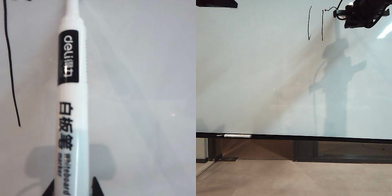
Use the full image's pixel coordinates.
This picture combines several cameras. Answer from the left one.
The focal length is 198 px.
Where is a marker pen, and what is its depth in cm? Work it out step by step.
Pixel: (71, 110)
Edge pixels: (58, 104), (88, 104)
Span in the image = 88 − 58 = 30 px
True span ≈ 1.4 cm
Depth = focal length × true span / span in the image = 198 × 1.4 / 30 = 9.2 cm
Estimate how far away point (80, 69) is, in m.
0.09
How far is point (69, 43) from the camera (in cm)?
9.4
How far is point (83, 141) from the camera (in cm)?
8.6
